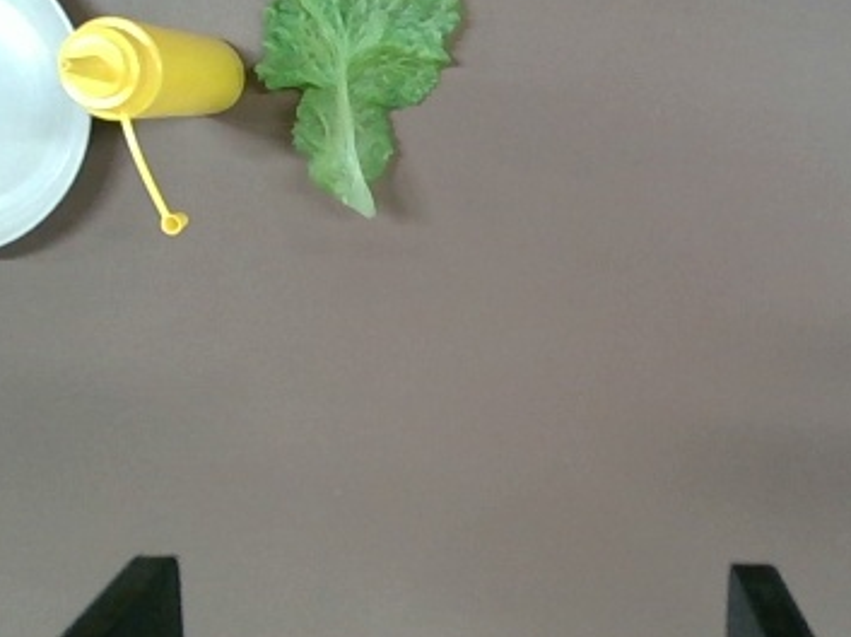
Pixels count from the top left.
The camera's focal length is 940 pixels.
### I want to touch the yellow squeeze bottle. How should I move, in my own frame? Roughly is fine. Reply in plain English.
Your fingertips get to the yellow squeeze bottle if you move the hand 17 centimetres left, 11 centimetres up and 28 centimetres forward.

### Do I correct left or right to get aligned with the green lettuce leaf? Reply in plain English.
The lateral correction needed for the green lettuce leaf is to the left.

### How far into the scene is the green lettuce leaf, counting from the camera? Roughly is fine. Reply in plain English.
In camera coordinates, the green lettuce leaf has a depth of 55 centimetres.

